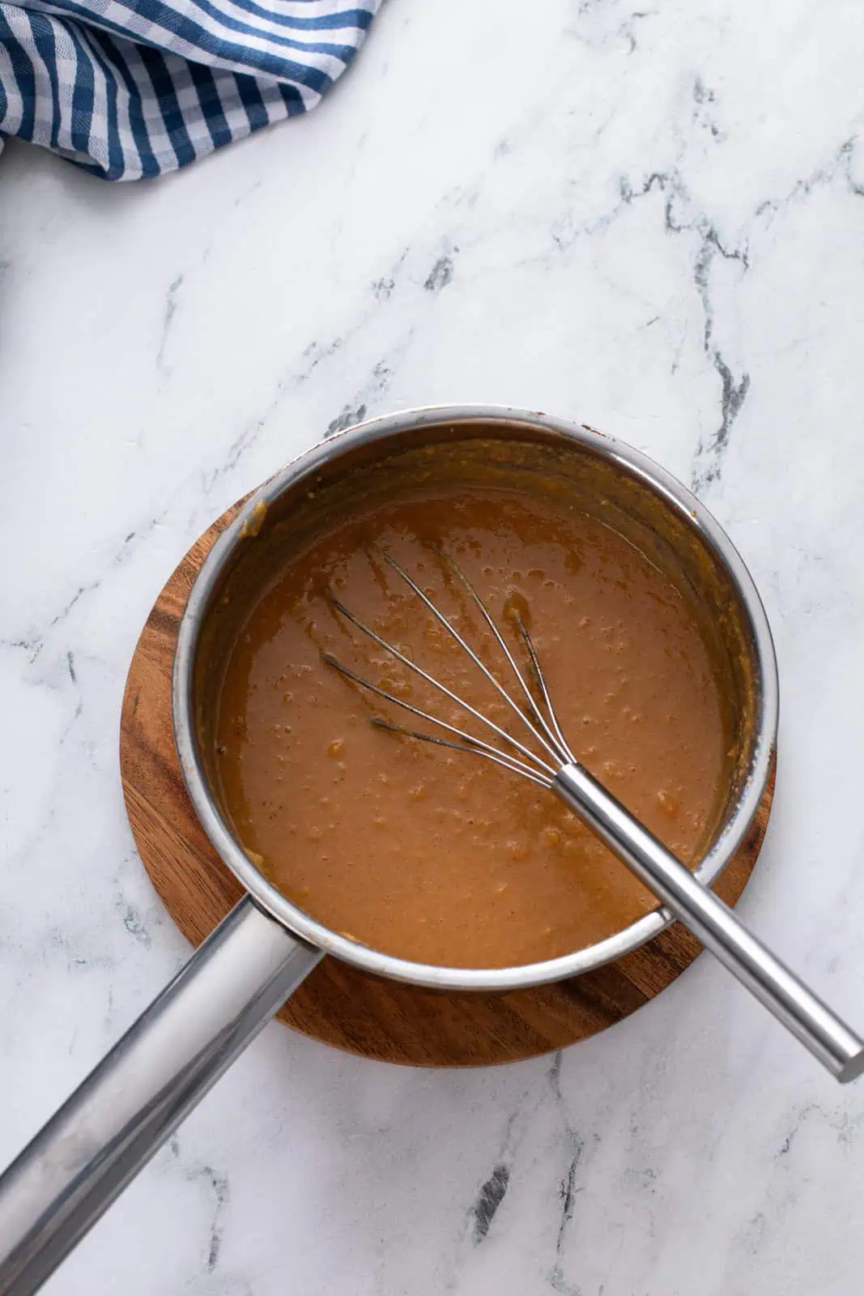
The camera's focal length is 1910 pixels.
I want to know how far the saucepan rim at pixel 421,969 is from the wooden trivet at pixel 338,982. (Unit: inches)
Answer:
Around 3.1 inches.
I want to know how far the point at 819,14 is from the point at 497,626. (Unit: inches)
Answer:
Around 11.0 inches.
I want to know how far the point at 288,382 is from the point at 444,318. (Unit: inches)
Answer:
Around 2.4 inches.
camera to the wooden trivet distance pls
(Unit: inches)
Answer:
Around 24.6 inches.
